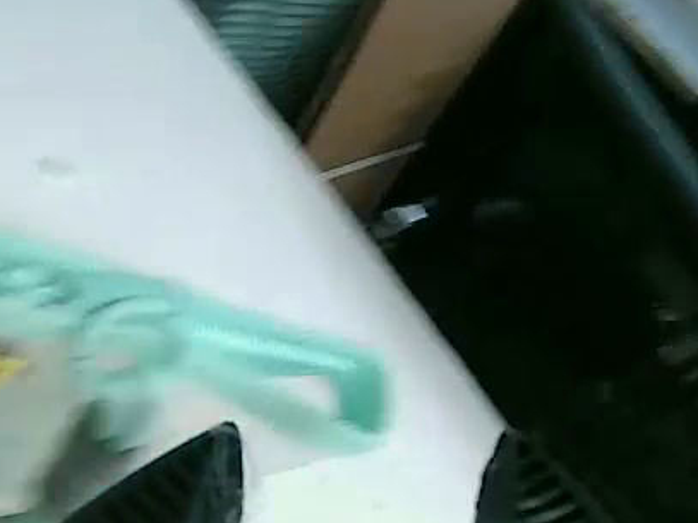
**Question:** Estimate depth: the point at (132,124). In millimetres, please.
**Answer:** 544

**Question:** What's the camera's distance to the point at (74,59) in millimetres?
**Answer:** 549

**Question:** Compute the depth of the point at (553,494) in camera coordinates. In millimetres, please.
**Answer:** 107

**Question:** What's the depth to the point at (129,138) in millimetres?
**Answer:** 534

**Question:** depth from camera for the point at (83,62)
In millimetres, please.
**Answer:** 553

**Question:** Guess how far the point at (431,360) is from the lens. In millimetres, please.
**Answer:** 588

